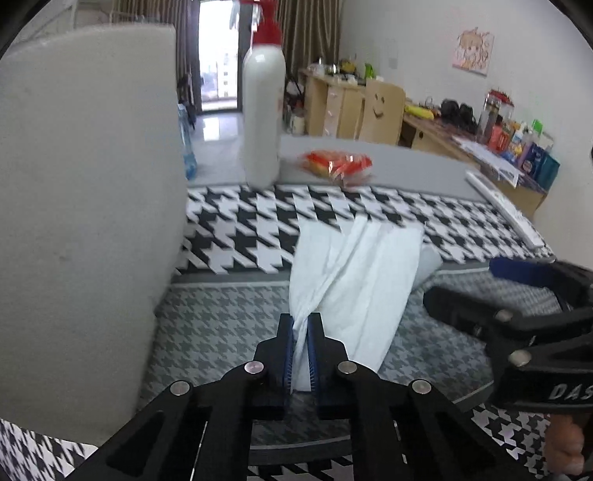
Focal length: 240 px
The real-world distance between the white tissue at pixel column 356, row 276 and the surface at column 235, row 104 is approximately 151.5 in.
The surface at column 176, row 151 lies at roughly 5.3 in from the camera.
The surface at column 235, row 104 has a depth from the camera of 125.8 in.
Comparing how far the surface at column 202, row 349 and the white tissue at pixel column 356, row 276 are from the camera, the farther is the white tissue at pixel column 356, row 276.
When the surface at column 187, row 263 and the surface at column 243, row 330 are compared by camera distance, the farther is the surface at column 187, row 263.
